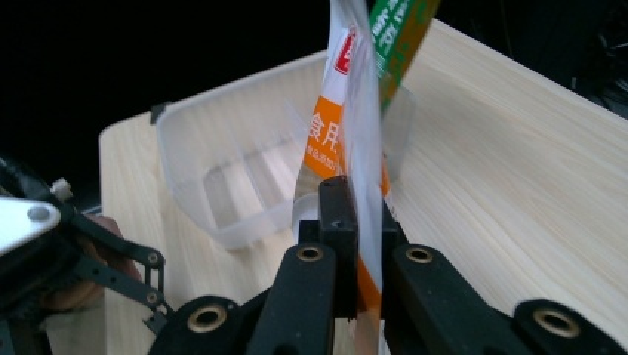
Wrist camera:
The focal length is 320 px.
**What's the distance to the spot at (295,296) from the camera position?
A) 14 cm
B) 4 cm
C) 9 cm
D) 6 cm**
D

**How much farther off is the spot at (211,238) than the spot at (496,286)?
A) 13 cm
B) 3 cm
C) 27 cm
D) 6 cm**
D

**How much distance separates the camera from the spot at (138,200)?
A) 38 cm
B) 74 cm
C) 20 cm**
A

